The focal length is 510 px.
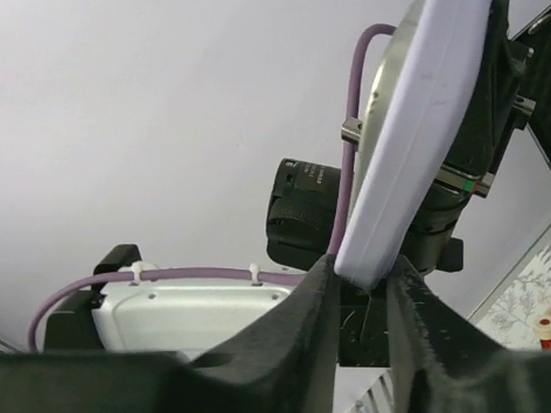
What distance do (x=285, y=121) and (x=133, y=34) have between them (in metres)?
0.23

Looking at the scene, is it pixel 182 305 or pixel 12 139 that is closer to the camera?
pixel 182 305

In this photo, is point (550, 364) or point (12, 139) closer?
point (550, 364)

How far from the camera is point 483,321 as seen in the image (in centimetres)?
66.4

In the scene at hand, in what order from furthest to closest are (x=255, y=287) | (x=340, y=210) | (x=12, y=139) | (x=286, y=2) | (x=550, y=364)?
(x=12, y=139) → (x=286, y=2) → (x=255, y=287) → (x=340, y=210) → (x=550, y=364)

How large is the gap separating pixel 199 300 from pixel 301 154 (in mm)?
401

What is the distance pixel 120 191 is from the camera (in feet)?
2.48

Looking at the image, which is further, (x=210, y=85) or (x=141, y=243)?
(x=141, y=243)

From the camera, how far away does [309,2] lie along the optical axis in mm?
695

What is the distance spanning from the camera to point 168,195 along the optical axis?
756 mm

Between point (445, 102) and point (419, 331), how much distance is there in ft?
0.14

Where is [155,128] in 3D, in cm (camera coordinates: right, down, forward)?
(-16.1, -10.8, 73.7)

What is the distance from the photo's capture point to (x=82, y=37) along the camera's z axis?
713mm

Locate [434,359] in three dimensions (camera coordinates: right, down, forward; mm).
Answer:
(23, 22, 70)

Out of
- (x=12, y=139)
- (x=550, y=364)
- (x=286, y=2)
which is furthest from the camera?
(x=12, y=139)

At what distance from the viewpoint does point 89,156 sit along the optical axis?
0.75 m

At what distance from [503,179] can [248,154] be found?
394mm

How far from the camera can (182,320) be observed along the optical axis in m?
0.38

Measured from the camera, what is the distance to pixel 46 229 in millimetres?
769

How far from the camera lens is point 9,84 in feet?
2.39

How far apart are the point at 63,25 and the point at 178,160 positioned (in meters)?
0.22

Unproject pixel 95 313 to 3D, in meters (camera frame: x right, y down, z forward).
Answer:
(-0.126, 0.076, 0.388)

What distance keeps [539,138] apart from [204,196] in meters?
0.48
